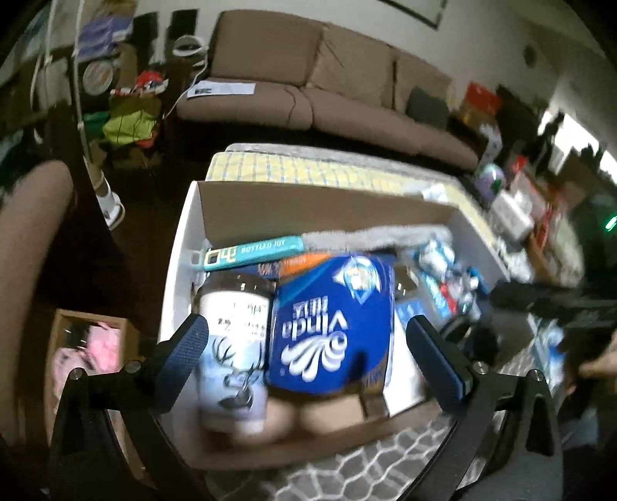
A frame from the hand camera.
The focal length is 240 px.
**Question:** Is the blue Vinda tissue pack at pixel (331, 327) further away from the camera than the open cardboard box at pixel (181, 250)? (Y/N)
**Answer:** N

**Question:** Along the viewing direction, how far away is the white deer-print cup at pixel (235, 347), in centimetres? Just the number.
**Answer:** 16.5

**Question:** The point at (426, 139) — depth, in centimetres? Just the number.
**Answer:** 113.6

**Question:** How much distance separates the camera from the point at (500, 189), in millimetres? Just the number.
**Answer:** 689

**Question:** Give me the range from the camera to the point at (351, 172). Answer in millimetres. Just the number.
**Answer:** 527

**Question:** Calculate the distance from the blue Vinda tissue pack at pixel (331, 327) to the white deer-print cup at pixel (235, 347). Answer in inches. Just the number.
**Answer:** 3.0

